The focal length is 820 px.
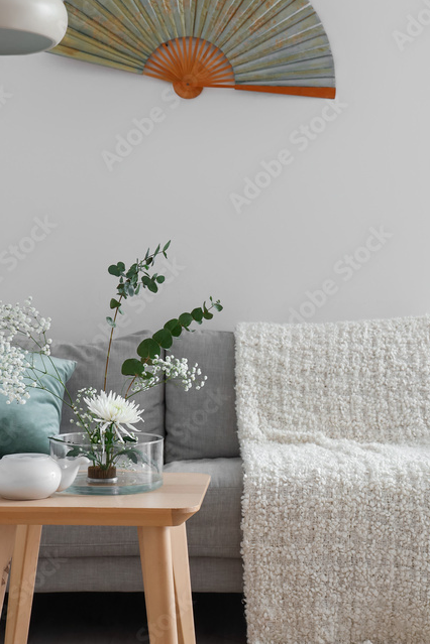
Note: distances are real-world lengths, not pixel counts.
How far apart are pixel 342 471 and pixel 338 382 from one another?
52 centimetres

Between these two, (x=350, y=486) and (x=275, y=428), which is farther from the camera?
(x=275, y=428)

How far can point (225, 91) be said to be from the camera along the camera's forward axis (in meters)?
2.87

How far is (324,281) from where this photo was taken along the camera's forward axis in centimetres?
288

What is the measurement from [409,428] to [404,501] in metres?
0.50

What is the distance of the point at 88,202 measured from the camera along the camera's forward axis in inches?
114

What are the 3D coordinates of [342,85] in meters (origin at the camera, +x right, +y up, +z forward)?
(0.45, 0.83, 2.87)

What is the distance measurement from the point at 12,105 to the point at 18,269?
1.91ft

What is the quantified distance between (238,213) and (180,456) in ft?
2.95

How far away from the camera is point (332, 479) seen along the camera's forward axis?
2047 millimetres

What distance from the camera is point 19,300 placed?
9.54 feet

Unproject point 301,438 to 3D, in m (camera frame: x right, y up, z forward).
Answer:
(0.26, -0.35, 2.45)

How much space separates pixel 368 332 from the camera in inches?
103

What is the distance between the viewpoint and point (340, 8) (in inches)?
112

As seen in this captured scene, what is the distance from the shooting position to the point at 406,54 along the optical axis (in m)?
2.85

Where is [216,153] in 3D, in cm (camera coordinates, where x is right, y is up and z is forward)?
(1, 59, 288)

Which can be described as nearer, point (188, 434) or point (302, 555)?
point (302, 555)

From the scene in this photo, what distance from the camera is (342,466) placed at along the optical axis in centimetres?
210

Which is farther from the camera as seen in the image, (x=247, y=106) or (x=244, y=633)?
(x=247, y=106)

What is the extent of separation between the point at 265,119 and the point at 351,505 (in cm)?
146

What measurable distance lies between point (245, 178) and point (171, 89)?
0.41 m
